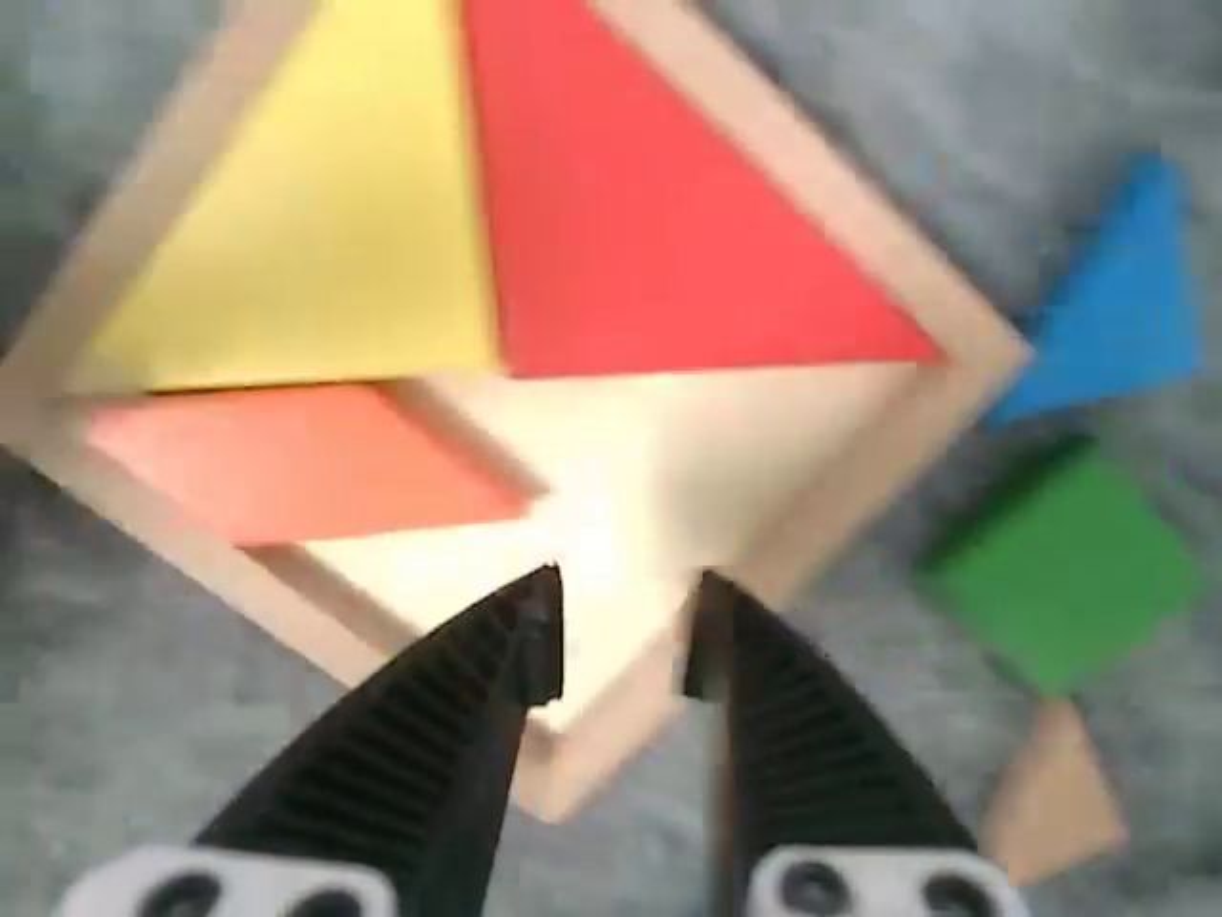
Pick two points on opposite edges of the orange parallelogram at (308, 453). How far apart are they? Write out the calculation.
Real span ≈ 2.6 cm
Edge pixels: (304, 387), (314, 539)
Span in the image = sqrt((314 - 304)^2 + (539 - 387)^2) = 152 px
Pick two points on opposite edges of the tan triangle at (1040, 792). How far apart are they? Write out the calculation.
Real span ≈ 2.6 cm
Edge pixels: (983, 818), (1100, 766)
Span in the image = sqrt((1100 - 983)^2 + (818 - 766)^2) = 128 px
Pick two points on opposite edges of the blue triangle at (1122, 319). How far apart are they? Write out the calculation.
Real span ≈ 2.5 cm
Edge pixels: (1060, 278), (1194, 367)
Span in the image = sqrt((1194 - 1060)^2 + (367 - 278)^2) = 161 px
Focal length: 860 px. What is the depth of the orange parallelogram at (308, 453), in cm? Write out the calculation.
Distance from the camera = focal length * real span / span in the image = 860 * 2.6 / 152 = 14.7 cm
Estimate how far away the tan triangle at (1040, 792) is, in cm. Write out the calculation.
Distance from the camera = focal length * real span / span in the image = 860 * 2.6 / 128 = 17.5 cm
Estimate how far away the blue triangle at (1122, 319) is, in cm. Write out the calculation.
Distance from the camera = focal length * real span / span in the image = 860 * 2.5 / 161 = 13.4 cm
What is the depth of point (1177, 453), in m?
0.15
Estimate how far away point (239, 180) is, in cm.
12.9
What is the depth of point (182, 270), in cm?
13.3
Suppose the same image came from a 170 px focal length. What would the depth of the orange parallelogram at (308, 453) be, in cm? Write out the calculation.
Distance from the camera = focal length * real span / span in the image = 170 * 2.6 / 152 = 2.9 cm
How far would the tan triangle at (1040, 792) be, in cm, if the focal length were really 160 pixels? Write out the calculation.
Distance from the camera = focal length * real span / span in the image = 160 * 2.6 / 128 = 3.2 cm
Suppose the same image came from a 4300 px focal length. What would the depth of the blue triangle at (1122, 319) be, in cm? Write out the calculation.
Distance from the camera = focal length * real span / span in the image = 4300 * 2.5 / 161 = 66.8 cm
